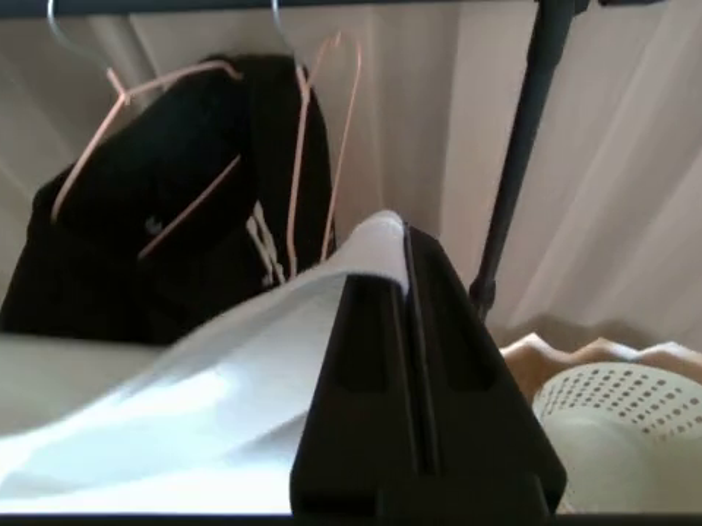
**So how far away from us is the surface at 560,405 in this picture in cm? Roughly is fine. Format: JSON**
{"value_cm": 121}

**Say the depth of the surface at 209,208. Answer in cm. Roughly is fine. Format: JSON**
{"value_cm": 52}

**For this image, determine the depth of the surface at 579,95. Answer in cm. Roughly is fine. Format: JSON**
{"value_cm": 63}

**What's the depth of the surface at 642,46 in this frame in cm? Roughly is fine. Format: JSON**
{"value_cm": 56}

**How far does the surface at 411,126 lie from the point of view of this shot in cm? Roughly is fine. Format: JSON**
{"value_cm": 70}

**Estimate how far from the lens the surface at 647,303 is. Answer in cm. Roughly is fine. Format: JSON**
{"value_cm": 107}

